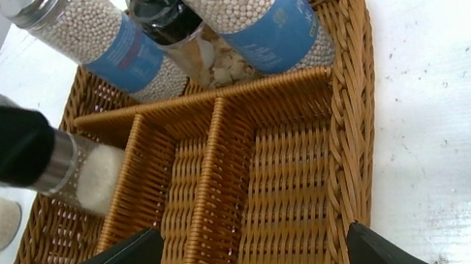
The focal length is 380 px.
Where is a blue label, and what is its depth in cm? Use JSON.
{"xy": [274, 44], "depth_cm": 24.7}
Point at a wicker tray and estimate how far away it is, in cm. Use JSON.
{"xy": [250, 174], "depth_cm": 30.4}
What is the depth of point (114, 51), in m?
0.312
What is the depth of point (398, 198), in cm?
25.2
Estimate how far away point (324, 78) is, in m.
0.244
